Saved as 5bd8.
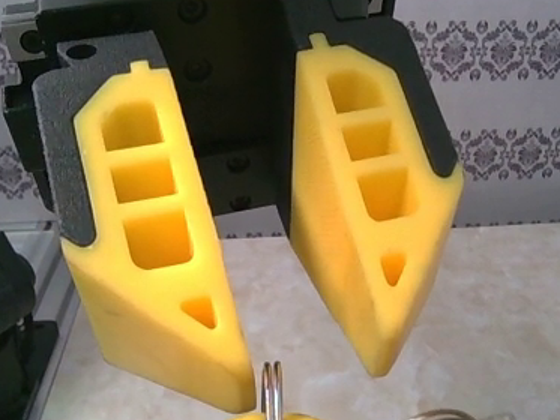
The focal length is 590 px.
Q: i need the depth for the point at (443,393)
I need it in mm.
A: 485 millimetres
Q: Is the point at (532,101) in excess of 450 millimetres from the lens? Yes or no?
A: yes
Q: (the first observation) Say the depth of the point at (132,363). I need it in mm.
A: 108 millimetres
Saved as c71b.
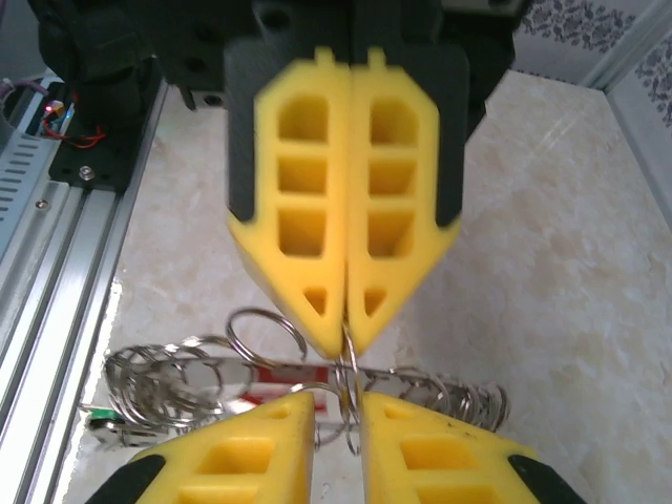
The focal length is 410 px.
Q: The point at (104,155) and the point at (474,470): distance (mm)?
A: 458 millimetres
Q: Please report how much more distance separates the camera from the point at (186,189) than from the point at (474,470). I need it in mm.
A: 371 millimetres
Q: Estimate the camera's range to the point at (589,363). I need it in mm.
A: 445 millimetres
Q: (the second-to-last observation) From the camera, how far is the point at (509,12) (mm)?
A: 682 millimetres
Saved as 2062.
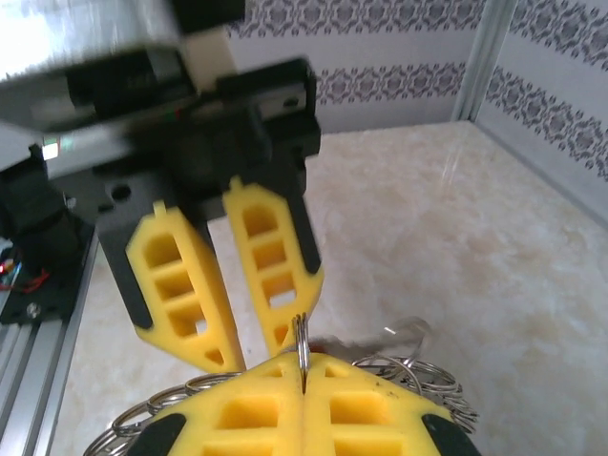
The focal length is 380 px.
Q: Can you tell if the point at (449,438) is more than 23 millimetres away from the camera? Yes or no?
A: yes
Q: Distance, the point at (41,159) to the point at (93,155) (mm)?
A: 337 millimetres
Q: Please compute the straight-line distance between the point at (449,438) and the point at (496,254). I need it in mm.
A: 501 millimetres
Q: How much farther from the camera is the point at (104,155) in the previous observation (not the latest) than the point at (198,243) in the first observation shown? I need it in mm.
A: 314 millimetres
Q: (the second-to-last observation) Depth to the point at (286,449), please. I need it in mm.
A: 66 millimetres
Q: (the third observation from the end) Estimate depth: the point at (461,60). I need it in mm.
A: 704 millimetres
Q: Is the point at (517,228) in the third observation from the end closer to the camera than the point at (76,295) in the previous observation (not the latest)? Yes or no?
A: no
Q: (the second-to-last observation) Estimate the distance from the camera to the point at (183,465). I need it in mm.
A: 62 millimetres
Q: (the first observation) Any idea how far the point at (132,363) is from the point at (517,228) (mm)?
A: 702 millimetres
